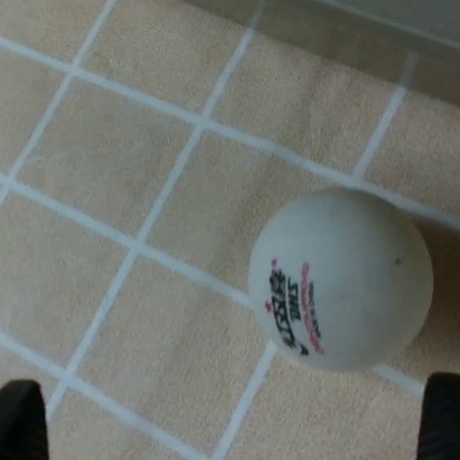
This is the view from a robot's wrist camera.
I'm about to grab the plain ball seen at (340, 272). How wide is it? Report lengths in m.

0.038

